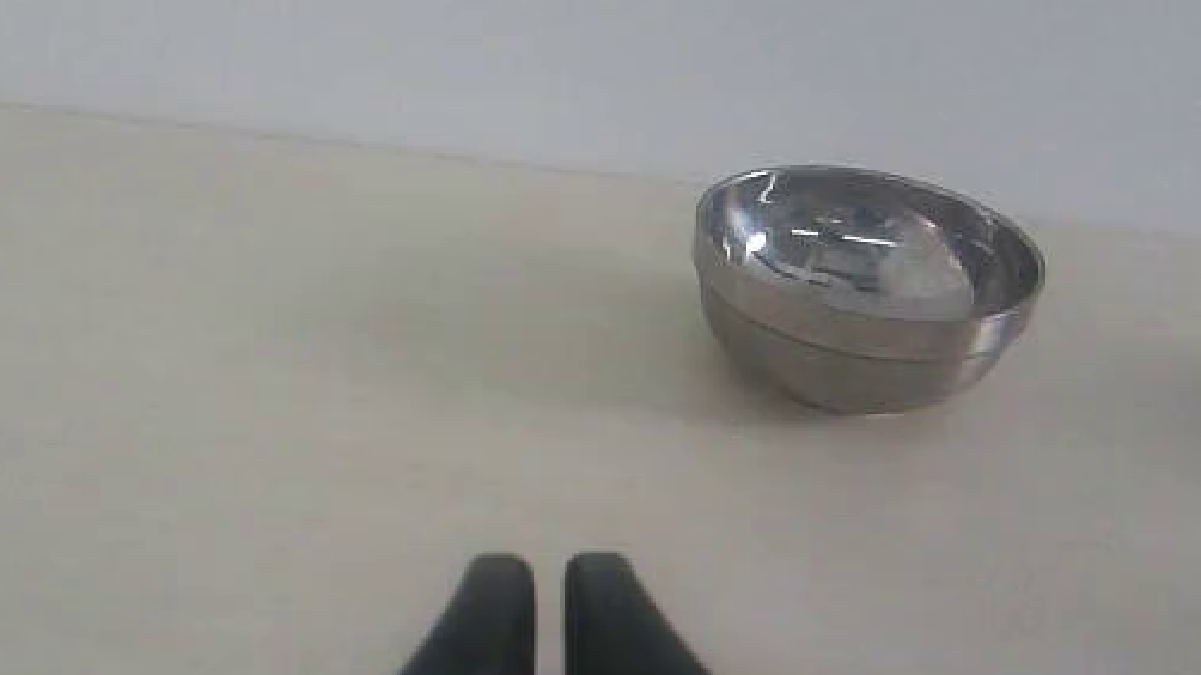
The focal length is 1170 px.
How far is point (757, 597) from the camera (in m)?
0.396
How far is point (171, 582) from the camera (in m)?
0.375
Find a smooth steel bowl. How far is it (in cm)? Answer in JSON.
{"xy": [864, 288], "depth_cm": 50.7}
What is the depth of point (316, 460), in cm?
43.5
